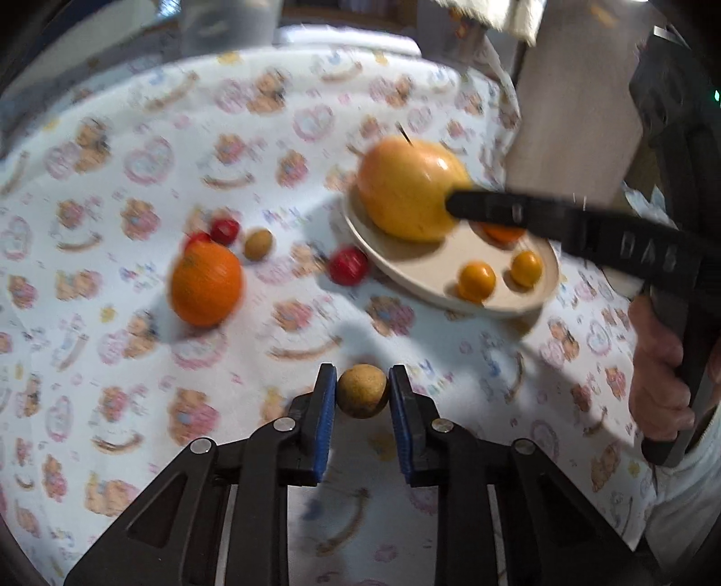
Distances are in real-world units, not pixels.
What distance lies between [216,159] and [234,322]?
0.119 metres

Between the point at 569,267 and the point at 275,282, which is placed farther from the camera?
the point at 569,267

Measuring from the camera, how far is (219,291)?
0.137 m

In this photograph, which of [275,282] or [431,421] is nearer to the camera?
[431,421]

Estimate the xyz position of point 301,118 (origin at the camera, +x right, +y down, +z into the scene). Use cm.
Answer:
(-4.6, -14.4, 18.1)

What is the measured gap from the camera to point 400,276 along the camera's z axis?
0.160m

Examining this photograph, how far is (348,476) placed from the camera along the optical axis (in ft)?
0.364

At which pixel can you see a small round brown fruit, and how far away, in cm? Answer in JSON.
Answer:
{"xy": [362, 391], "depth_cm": 10.7}

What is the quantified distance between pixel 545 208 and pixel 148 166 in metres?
0.224

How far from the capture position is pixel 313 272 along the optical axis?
0.190 metres

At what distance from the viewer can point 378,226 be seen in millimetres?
208

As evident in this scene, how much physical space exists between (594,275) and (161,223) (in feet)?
1.496

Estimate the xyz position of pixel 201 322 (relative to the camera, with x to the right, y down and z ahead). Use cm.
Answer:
(-8.9, 1.2, 13.8)

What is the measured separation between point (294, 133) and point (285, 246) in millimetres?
93

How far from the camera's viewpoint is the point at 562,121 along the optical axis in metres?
0.245

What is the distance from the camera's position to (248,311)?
163mm

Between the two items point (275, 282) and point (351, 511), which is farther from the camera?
point (275, 282)

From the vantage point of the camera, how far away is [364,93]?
195mm
